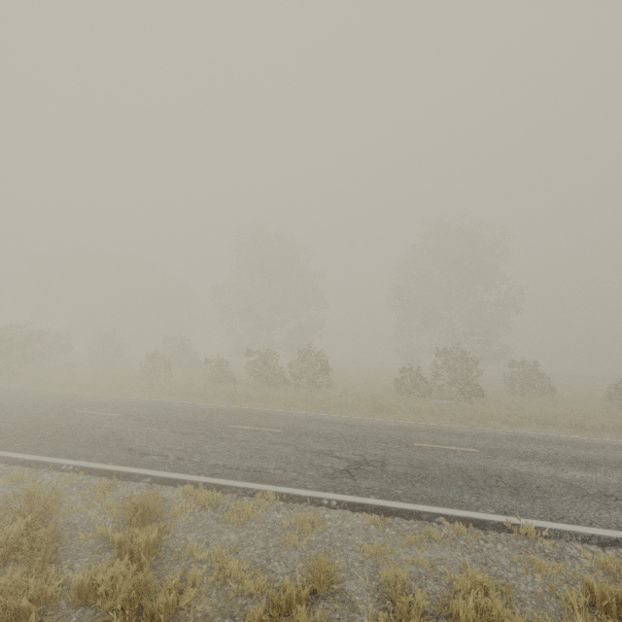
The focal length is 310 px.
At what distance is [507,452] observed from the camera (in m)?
8.98

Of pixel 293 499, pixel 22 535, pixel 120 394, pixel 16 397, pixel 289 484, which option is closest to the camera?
pixel 22 535

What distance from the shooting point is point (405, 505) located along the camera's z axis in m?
5.85

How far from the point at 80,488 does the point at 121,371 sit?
1992 centimetres

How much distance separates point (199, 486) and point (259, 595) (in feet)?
9.78

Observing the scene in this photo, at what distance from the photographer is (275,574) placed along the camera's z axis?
13.6ft

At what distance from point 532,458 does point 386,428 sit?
4280 mm

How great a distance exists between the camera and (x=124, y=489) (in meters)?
6.21

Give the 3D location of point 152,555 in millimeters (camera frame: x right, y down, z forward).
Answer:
(-2219, 3414, 4344)

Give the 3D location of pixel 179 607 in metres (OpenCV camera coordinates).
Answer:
(-1.51, 3.40, 3.56)

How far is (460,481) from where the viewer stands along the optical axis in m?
6.90

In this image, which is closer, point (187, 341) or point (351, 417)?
point (351, 417)

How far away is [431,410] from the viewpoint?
15.4 metres

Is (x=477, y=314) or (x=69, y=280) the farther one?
(x=69, y=280)

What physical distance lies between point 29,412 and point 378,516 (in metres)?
12.0

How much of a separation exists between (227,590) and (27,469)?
5.96m

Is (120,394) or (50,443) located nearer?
(50,443)

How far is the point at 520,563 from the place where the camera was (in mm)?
4629

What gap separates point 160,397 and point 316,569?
14577mm

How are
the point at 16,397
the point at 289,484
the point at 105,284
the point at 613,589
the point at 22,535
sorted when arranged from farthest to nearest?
the point at 105,284 → the point at 16,397 → the point at 289,484 → the point at 22,535 → the point at 613,589

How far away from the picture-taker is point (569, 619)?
3676 millimetres

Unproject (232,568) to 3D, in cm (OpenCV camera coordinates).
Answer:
(-102, 336, 407)

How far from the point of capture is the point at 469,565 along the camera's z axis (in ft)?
14.3
